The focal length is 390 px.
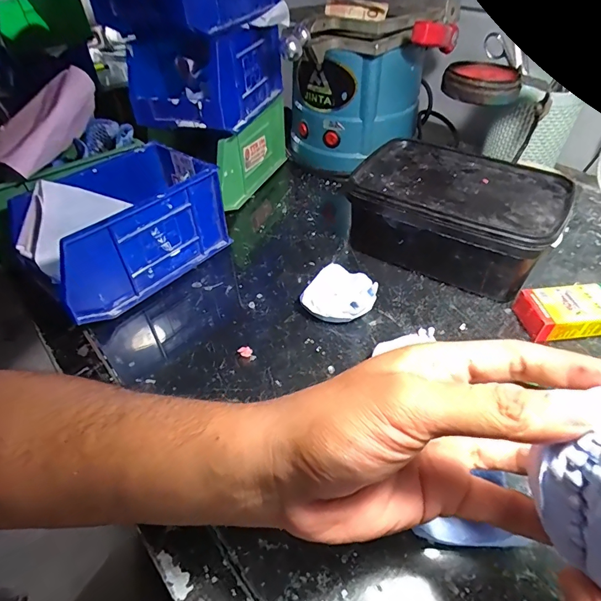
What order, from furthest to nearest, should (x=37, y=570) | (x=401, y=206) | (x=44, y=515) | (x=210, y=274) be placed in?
(x=37, y=570), (x=210, y=274), (x=401, y=206), (x=44, y=515)

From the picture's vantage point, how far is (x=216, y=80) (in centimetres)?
34.7

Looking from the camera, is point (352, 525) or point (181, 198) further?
point (181, 198)

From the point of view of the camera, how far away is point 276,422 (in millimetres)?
167

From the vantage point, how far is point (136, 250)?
1.106 ft

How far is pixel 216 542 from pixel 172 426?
93mm

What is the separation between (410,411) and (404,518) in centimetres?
6.0

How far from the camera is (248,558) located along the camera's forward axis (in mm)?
220

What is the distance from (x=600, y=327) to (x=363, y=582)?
0.855ft

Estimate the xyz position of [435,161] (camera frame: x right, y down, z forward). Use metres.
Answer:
(0.138, -0.142, 0.404)

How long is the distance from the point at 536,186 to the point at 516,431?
30.5cm

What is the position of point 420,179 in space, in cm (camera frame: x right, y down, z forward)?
(11.5, -11.6, 38.1)

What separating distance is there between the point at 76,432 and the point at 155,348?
0.441 ft

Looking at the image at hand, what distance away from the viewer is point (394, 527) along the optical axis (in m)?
0.17

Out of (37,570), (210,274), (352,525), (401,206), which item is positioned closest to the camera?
(352,525)

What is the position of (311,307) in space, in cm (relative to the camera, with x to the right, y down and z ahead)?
(1.0, 0.6, 33.8)

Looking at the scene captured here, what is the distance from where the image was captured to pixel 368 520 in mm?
166

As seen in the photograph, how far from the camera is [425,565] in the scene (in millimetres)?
214

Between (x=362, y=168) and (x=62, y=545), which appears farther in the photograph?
(x=62, y=545)

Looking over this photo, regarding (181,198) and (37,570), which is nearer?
(181,198)

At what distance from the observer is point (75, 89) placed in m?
0.34

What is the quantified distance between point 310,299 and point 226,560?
0.646 feet

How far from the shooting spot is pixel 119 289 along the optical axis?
34.4 centimetres
